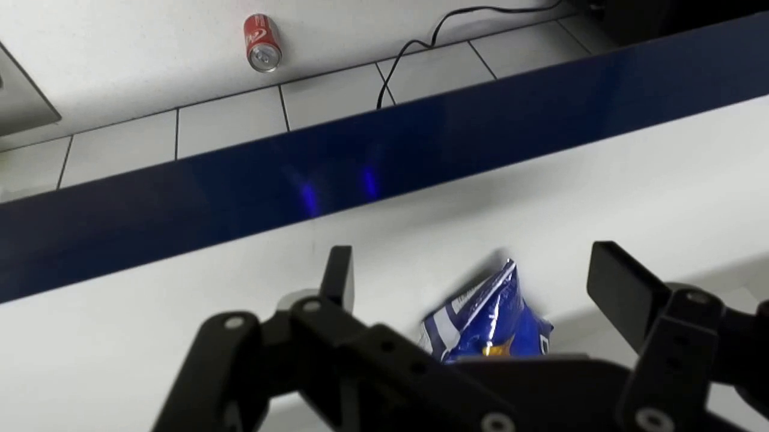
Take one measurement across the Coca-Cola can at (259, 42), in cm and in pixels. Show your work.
Actual size: about 5.6 cm
Endpoints: (245, 45), (279, 40)
Size in the image = sqrt((279 - 245)^2 + (45 - 40)^2) = 34 px
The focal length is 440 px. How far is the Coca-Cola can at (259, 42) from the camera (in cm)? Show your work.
Distance = focal length * actual size / size in the image = 440 * 5.6 / 34 = 72.5 cm
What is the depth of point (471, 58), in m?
0.827
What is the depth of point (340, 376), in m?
0.097
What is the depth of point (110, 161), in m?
0.771
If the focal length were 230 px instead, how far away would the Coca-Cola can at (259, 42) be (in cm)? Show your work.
Distance = focal length * actual size / size in the image = 230 * 5.6 / 34 = 37.9 cm
